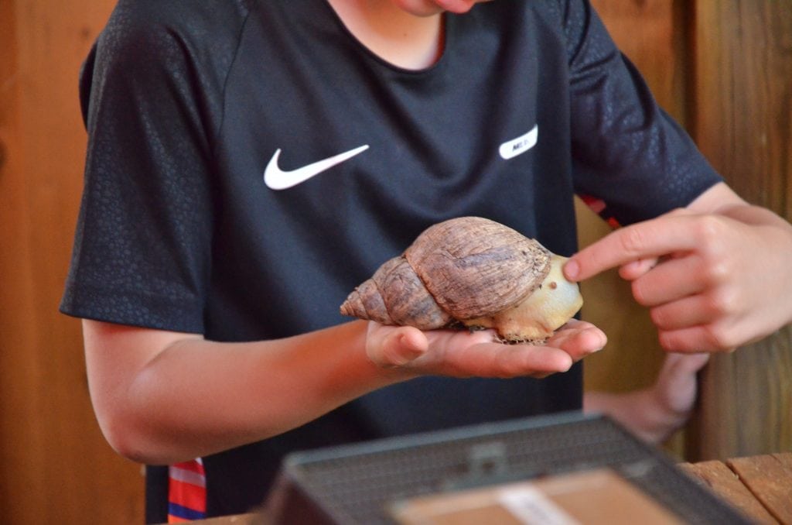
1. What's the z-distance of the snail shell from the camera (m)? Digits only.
0.784
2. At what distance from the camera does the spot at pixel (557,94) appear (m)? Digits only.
0.958
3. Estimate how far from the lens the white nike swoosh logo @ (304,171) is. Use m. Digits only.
0.874
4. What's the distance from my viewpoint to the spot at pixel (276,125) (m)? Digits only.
0.863
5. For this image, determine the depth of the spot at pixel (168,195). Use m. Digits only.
0.827
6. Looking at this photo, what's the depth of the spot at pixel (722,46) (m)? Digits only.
1.092
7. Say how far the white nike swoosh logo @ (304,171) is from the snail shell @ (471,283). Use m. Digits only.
0.152
